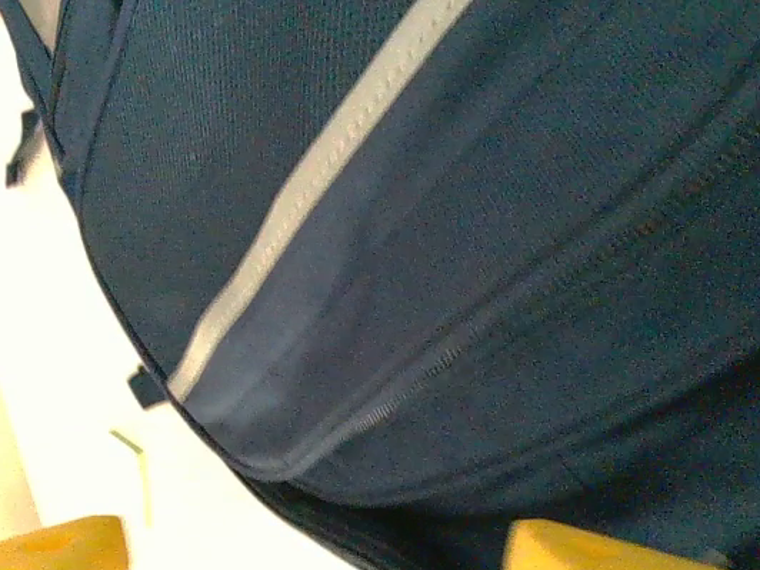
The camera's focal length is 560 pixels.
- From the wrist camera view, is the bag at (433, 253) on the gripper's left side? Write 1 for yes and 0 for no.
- 0
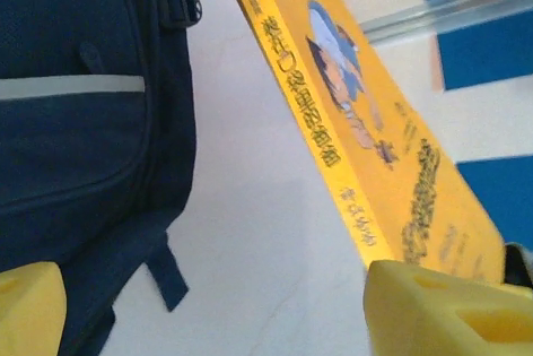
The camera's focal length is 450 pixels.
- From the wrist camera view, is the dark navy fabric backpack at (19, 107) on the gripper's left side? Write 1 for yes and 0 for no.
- 1
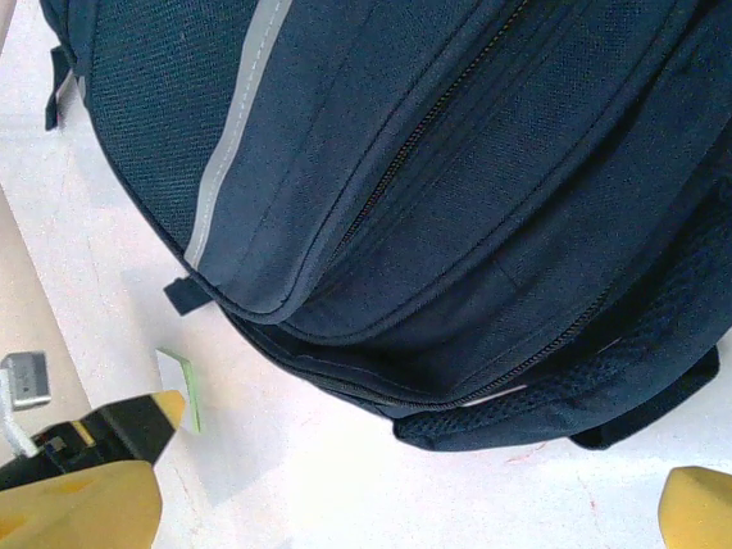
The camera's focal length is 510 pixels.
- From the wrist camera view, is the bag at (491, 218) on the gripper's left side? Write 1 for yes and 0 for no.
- 0
